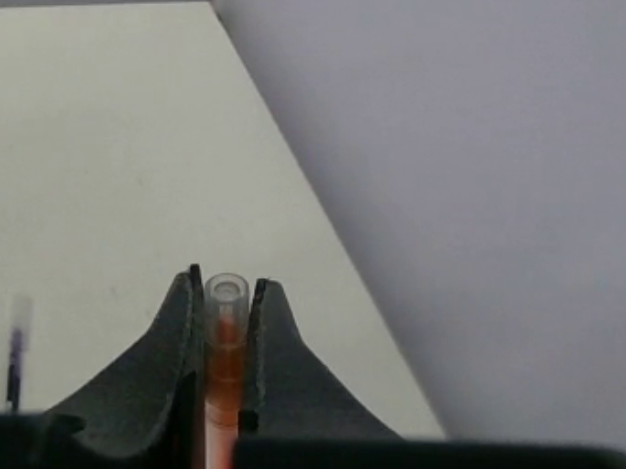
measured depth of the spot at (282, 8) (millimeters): 827
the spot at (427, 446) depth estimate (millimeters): 34
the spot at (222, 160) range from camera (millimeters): 751
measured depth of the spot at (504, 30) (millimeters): 675
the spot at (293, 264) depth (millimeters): 753
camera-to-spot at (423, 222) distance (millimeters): 783
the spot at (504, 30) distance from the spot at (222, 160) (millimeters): 307
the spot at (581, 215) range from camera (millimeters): 678
